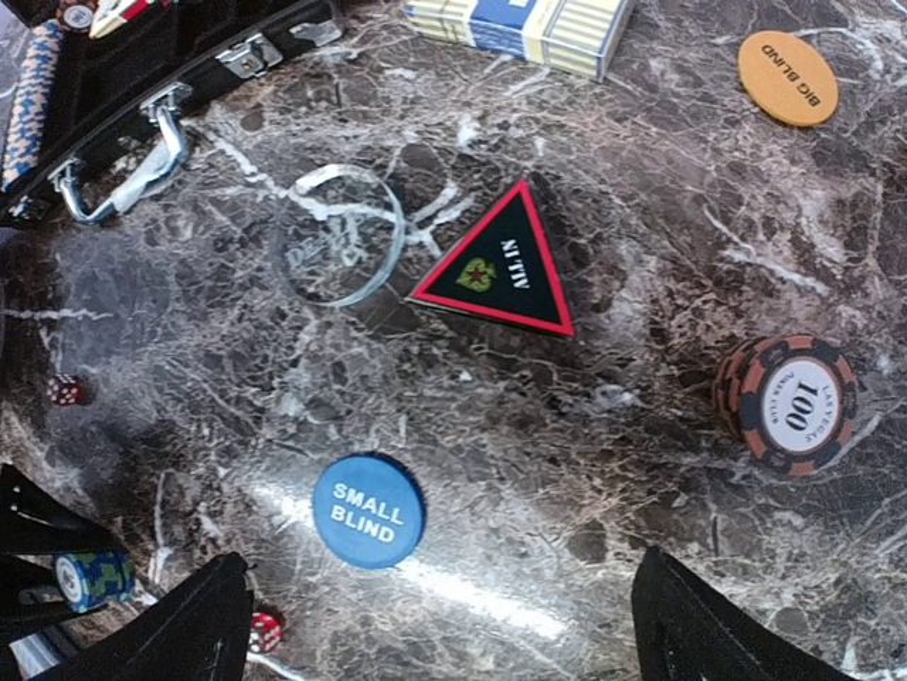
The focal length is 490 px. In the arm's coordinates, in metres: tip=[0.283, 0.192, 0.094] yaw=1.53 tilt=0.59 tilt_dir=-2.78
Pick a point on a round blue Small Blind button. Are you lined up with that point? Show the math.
Round blue Small Blind button: at (366, 502)
Going straight down, the gripper lands at: (499, 500)
Error right in the image: about -0.052 m
Error up in the image: about -0.004 m
Image right, in the arm's axes = (cos(yaw), sin(yaw)) = (cos(1.53), sin(1.53)) = (0.041, 0.999)
Image up, in the arm's axes = (-sin(yaw), cos(yaw)) = (-0.999, 0.041)
Move = error right * image right + error up * image up = -0.052 * (0.041, 0.999) + (-0.004) * (-0.999, 0.041) = (0.002, -0.052) m
Goal = tip + move = (0.283, 0.192) + (0.002, -0.052) = (0.285, 0.140) m
Distance to move = sqrt(0.002^2 + (-0.052)^2) = 0.052 m
Lined up (within 0.02 m)? 0.052 >= 0.02, so no
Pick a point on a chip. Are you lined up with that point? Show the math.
Chip: at (798, 386)
Going straight down, the gripper lands at: (499, 500)
Error right in the image: about 0.093 m
Error up in the image: about 0.040 m
Image right, in the arm's axes = (cos(yaw), sin(yaw)) = (cos(1.53), sin(1.53)) = (0.041, 0.999)
Image up, in the arm's axes = (-sin(yaw), cos(yaw)) = (-0.999, 0.041)
Move = error right * image right + error up * image up = 0.093 * (0.041, 0.999) + 0.040 * (-0.999, 0.041) = (-0.036, 0.095) m
Goal = tip + move = (0.283, 0.192) + (-0.036, 0.095) = (0.247, 0.287) m
Distance to move = sqrt((-0.036)^2 + 0.095^2) = 0.102 m
Lined up (within 0.02 m)? 0.102 >= 0.02, so no
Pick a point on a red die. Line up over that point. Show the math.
Red die: at (265, 634)
Going straight down, the gripper lands at: (499, 500)
Error right in the image: about -0.106 m
Error up in the image: about -0.076 m
Image right, in the arm's axes = (cos(yaw), sin(yaw)) = (cos(1.53), sin(1.53)) = (0.041, 0.999)
Image up, in the arm's axes = (-sin(yaw), cos(yaw)) = (-0.999, 0.041)
Move = error right * image right + error up * image up = -0.106 * (0.041, 0.999) + (-0.076) * (-0.999, 0.041) = (0.072, -0.109) m
Goal = tip + move = (0.283, 0.192) + (0.072, -0.109) = (0.355, 0.083) m
Distance to move = sqrt(0.072^2 + (-0.109)^2) = 0.131 m
Lined up to begin with (within 0.02 m)? 0.131 >= 0.02, so no
